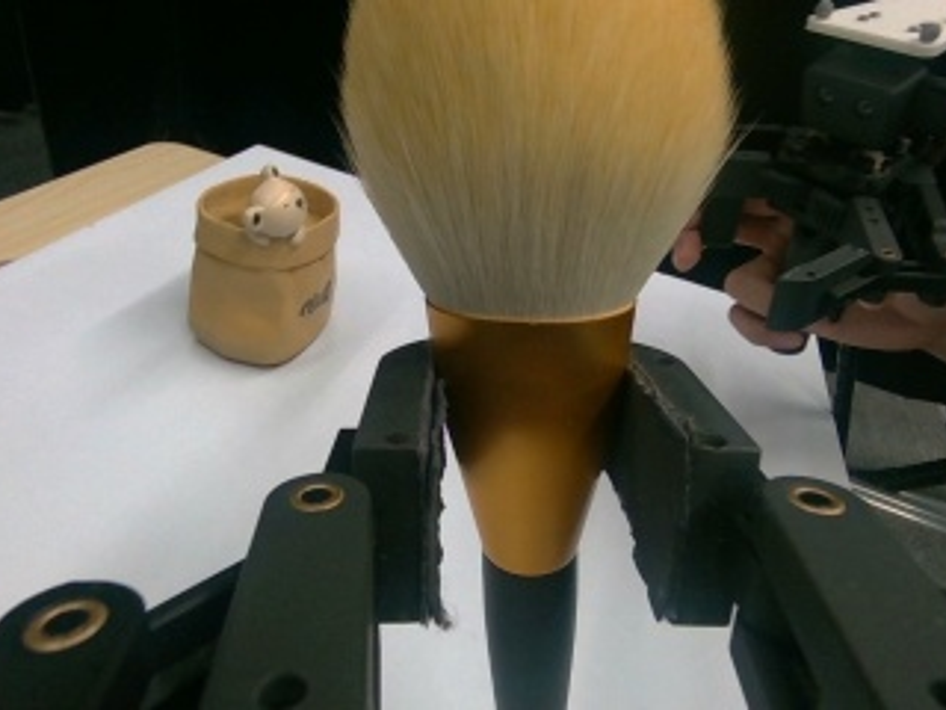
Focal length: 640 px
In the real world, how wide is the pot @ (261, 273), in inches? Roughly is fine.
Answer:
3 inches
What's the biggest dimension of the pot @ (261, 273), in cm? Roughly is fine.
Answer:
10 centimeters
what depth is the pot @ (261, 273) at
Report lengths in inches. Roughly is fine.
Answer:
12 inches
